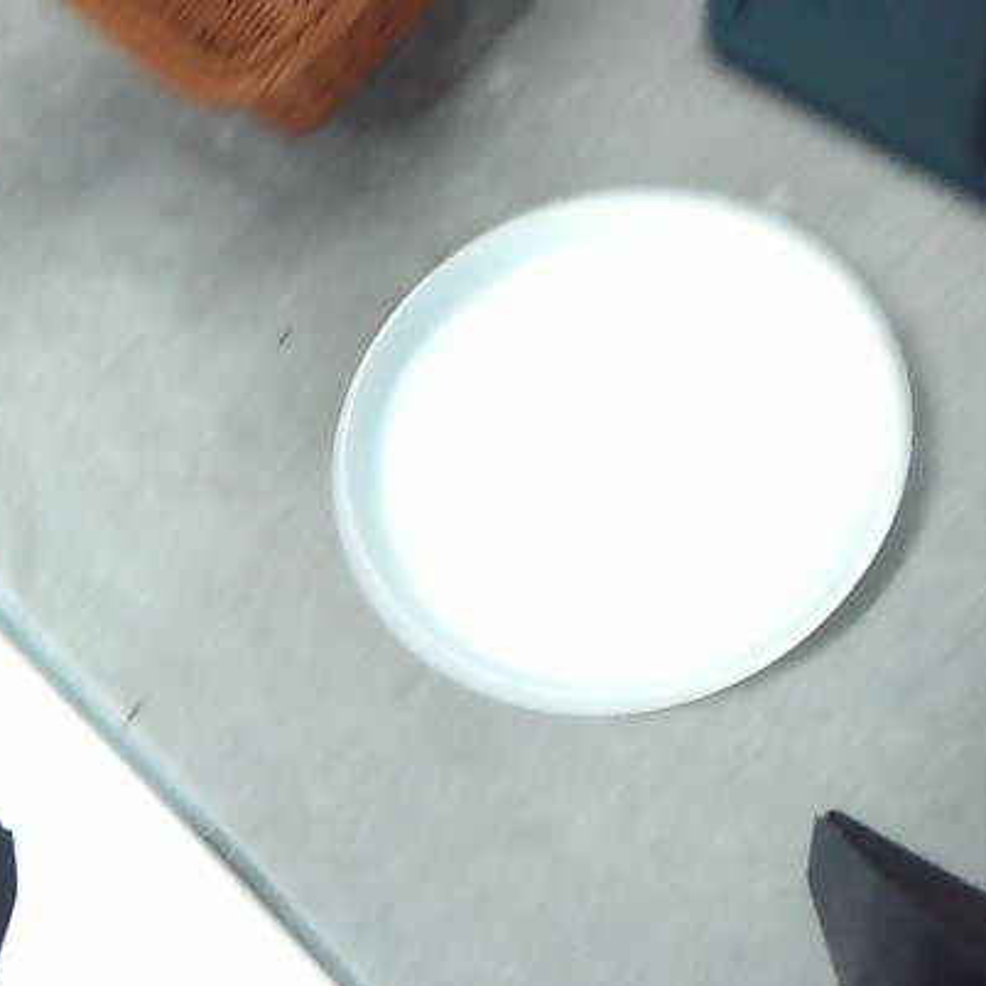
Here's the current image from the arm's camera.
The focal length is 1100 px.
A crop window starts centred on the image; to move it farther from the basket at 283,60, should it slide right or left?
(A) right
(B) left
Answer: (A) right
Tapping the dark tray at 925,74 on its right edge sends it which way, away from the centre or toward the centre of the image?
(A) toward the centre
(B) away from the centre
Answer: (A) toward the centre
To drag the dark tray at 925,74 toward the centre of the photo, which way should it be pulled, left or right?
(A) left
(B) right
Answer: (A) left
